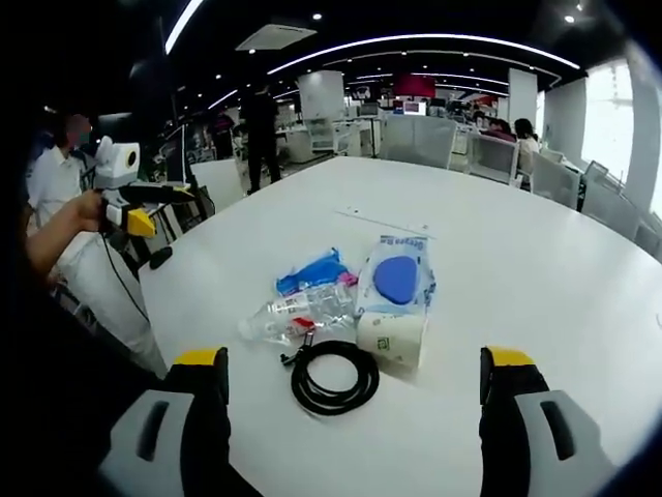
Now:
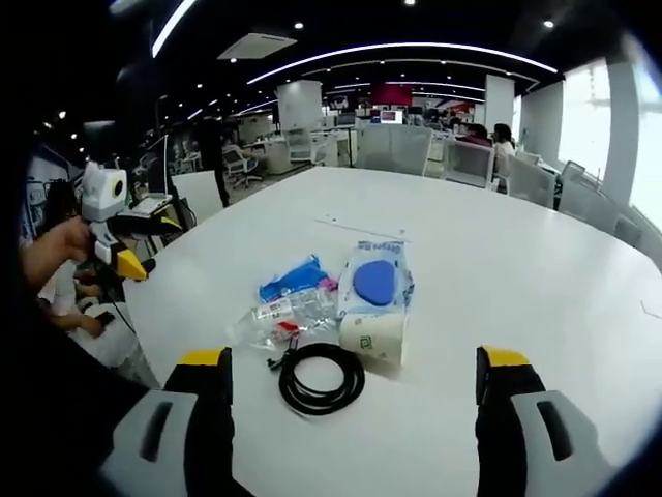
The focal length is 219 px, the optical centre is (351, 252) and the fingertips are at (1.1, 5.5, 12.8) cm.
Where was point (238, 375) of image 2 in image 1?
[248, 371]
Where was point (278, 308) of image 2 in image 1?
[294, 303]
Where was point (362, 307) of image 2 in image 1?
[381, 305]
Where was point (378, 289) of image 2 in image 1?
[398, 286]
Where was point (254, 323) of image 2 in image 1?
[270, 317]
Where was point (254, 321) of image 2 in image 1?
[270, 315]
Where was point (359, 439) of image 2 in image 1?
[369, 441]
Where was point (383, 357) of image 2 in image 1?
[399, 360]
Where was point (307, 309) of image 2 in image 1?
[325, 305]
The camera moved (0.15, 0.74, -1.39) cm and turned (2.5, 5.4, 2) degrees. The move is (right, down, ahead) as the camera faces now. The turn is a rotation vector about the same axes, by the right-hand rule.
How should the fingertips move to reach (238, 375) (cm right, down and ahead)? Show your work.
Match in image 1: (248, 371)
Lens distortion: too large to triangulate
Depth ≈ 25.8 cm
Right of the camera ≈ -16.9 cm
Down from the camera ≈ 18.4 cm
From the fingertips = (right, down, depth) − fingertips = (-16.9, 18.4, 25.8) − (1.1, 5.5, 12.8) = (-18.0, 12.9, 13.0) cm
Would the fingertips close on that exact spot? no
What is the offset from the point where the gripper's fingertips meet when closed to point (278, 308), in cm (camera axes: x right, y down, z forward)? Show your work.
Match in image 1: (294, 303)
Lens distortion: too large to triangulate
Depth ≈ 30.1 cm
Right of the camera ≈ -10.6 cm
Down from the camera ≈ 8.3 cm
From the fingertips = (right, down, depth) − fingertips = (-10.6, 8.3, 30.1) − (1.1, 5.5, 12.8) = (-11.7, 2.8, 17.3) cm
Would the fingertips close on that exact spot? no
